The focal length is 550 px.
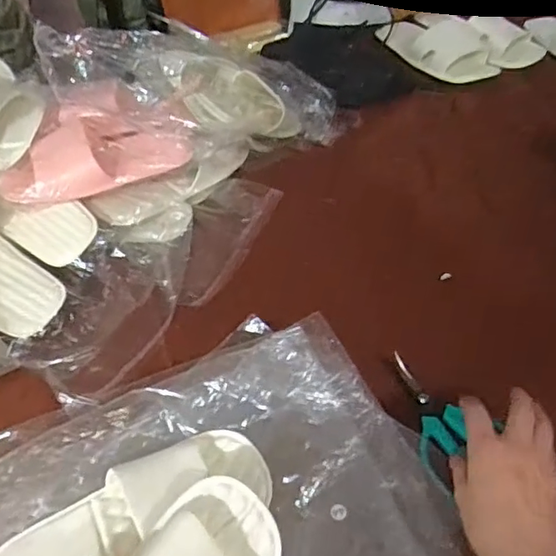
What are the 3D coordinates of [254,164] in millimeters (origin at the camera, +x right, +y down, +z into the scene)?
(-36, -172, 830)

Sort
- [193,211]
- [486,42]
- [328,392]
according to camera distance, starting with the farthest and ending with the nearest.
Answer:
[486,42] → [193,211] → [328,392]

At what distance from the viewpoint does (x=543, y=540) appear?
363 mm

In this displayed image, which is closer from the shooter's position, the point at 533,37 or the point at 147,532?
the point at 147,532

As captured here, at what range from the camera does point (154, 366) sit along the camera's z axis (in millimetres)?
594

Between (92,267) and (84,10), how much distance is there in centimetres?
207.9

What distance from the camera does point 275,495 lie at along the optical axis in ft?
1.52

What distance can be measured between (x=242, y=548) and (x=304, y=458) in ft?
0.31

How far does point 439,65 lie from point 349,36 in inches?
7.42

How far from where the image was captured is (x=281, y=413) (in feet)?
1.67

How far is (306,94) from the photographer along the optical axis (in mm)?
879

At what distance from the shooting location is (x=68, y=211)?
2.192 feet

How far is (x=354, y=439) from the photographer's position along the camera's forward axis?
49.1 cm

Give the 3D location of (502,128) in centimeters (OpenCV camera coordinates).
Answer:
(35.0, -23.3, 85.8)

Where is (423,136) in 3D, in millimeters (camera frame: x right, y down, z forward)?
(225, -218, 851)

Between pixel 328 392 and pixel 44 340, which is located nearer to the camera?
pixel 328 392

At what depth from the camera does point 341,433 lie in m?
0.49

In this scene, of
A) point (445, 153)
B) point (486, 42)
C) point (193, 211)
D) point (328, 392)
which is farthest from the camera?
point (486, 42)

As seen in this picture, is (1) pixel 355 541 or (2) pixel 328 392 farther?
(2) pixel 328 392

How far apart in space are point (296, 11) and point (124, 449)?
3.322 ft

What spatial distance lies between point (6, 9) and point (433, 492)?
2533mm

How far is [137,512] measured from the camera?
42.1cm

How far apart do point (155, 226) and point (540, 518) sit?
51.1 centimetres
